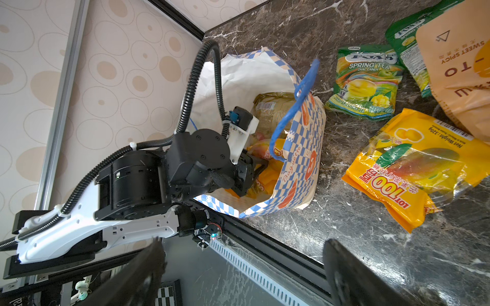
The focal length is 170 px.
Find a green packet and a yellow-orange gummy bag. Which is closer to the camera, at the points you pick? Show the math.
Green packet: at (370, 69), depth ≈ 34.7 cm
Yellow-orange gummy bag: at (422, 162), depth ≈ 27.0 cm
Depths: 27.0 < 34.7
Closer to the camera: yellow-orange gummy bag
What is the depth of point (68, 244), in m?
0.251
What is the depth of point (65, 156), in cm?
57.6
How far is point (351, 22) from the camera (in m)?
0.421
